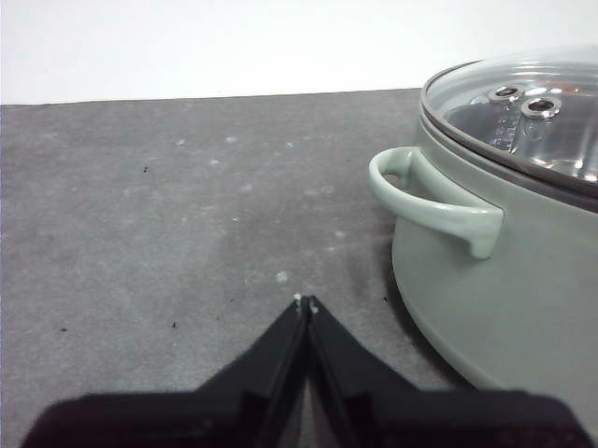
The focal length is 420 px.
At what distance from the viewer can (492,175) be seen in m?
0.174

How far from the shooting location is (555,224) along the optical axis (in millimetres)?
159

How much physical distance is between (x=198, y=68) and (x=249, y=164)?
297 millimetres

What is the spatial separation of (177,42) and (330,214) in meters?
0.453

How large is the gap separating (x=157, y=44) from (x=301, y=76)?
0.775ft

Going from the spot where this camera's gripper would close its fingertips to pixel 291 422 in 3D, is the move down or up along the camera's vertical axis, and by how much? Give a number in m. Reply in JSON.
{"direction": "down", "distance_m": 0.021}

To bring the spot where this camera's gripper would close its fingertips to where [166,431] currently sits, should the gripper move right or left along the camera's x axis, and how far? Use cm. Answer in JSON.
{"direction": "left", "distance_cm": 1.7}

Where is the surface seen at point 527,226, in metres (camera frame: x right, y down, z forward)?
(0.087, 0.001, 0.168)

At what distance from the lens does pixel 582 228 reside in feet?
0.500

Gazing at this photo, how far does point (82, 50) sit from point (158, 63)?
0.371 feet

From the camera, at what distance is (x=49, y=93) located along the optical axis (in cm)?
69.4

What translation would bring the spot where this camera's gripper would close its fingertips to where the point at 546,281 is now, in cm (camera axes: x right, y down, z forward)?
(9.5, -0.4, 3.7)

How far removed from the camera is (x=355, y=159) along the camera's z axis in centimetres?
51.0

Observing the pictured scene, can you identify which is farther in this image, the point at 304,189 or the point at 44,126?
the point at 44,126

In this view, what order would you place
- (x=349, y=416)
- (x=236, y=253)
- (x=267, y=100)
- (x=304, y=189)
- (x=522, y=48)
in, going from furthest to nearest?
(x=522, y=48) → (x=267, y=100) → (x=304, y=189) → (x=236, y=253) → (x=349, y=416)

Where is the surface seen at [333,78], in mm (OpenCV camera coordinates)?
(47, -256, 742)

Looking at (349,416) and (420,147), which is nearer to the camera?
(349,416)

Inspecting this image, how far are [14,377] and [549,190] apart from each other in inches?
11.83

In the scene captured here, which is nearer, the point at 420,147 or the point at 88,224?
the point at 420,147

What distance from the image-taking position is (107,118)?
64.3 centimetres

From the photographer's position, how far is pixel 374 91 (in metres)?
0.746

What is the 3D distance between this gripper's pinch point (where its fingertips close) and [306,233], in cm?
24.5

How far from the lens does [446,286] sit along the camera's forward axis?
0.211 metres

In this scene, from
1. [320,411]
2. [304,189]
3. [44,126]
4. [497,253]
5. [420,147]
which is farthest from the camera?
[44,126]

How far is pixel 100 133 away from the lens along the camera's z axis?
589 millimetres

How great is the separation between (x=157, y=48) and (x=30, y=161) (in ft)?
0.916

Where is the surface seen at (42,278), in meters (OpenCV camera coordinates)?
(-0.203, 0.042, 0.329)
